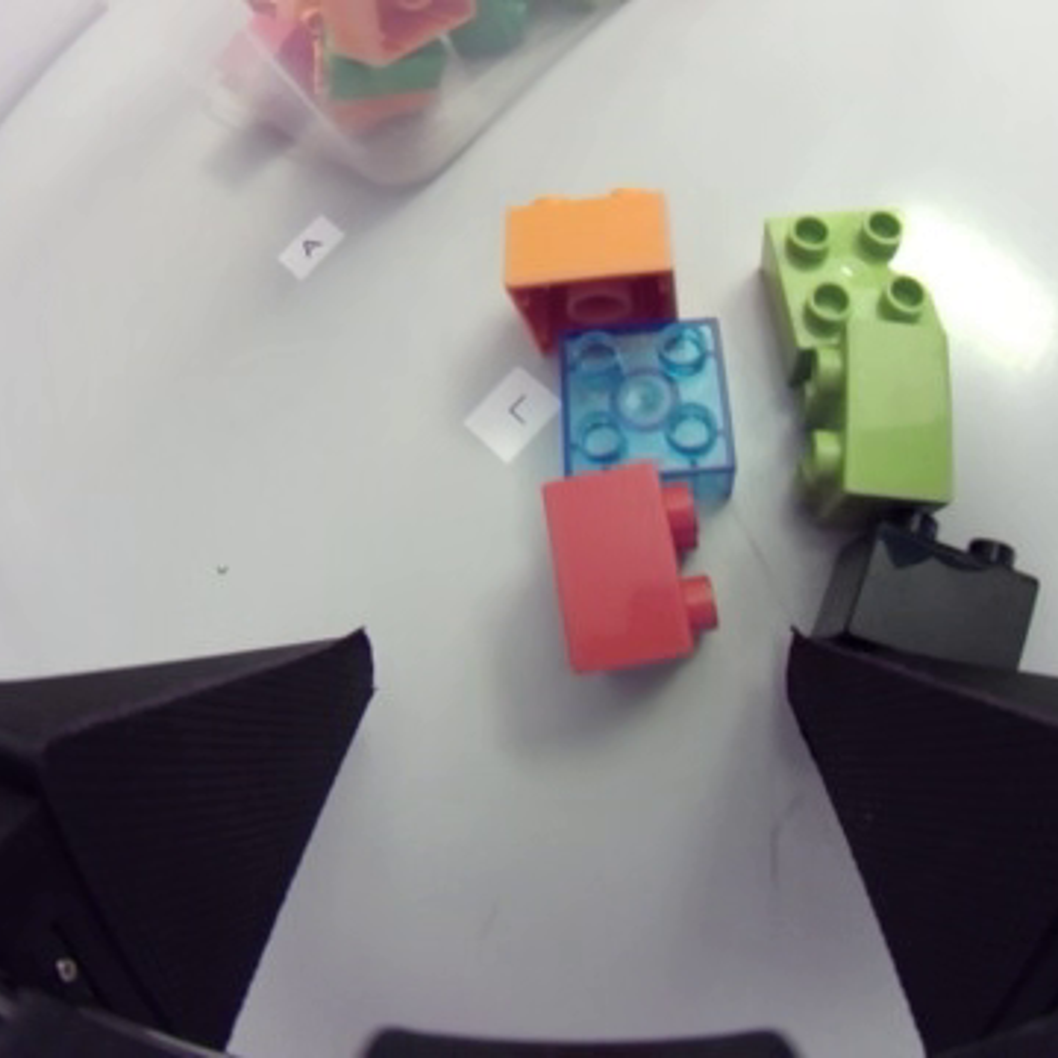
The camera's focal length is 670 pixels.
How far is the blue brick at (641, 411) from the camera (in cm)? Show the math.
Physical size ≈ 3.1 cm
Edges: (562, 411), (727, 411)
Size in pixels = 727 - 562 = 165 px
Depth = focal length · physical size / size in pixels = 670 · 3.1 / 165 = 12.6 cm
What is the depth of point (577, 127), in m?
0.165
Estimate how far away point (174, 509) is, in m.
0.158
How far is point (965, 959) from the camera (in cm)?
4.6
